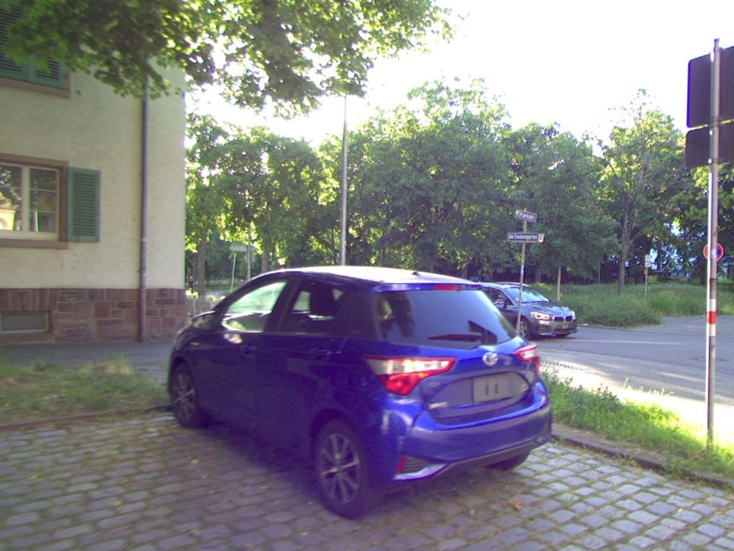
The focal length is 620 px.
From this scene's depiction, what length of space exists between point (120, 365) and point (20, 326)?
16.0 ft

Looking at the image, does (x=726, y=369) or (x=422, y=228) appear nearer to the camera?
(x=726, y=369)

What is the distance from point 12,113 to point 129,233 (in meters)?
2.79

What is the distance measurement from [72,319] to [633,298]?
951 inches

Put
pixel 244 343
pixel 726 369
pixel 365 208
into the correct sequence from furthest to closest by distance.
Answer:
pixel 365 208 → pixel 726 369 → pixel 244 343

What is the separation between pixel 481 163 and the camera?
107ft

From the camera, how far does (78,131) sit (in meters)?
12.4

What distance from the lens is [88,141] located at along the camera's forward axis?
1246 centimetres

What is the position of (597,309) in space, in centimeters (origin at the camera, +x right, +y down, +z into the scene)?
(881, 127, 2300)

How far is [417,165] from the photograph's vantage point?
1355 inches

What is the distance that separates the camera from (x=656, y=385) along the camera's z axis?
28.2 feet

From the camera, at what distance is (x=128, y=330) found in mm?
12851

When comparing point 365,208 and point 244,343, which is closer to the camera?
point 244,343

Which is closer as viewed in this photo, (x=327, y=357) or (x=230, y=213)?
(x=327, y=357)

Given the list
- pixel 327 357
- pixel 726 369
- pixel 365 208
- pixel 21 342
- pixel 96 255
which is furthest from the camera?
pixel 365 208

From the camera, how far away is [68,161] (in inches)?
482

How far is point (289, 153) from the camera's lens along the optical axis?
25.4 metres

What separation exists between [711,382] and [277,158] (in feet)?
63.4

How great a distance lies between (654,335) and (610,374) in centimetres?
931

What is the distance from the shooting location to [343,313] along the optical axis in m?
4.13

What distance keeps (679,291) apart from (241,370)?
31.9 meters

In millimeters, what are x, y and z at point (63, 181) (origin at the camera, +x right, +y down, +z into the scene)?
(-5647, -1684, 12176)

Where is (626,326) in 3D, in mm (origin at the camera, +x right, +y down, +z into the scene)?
(9285, 1747, 21423)
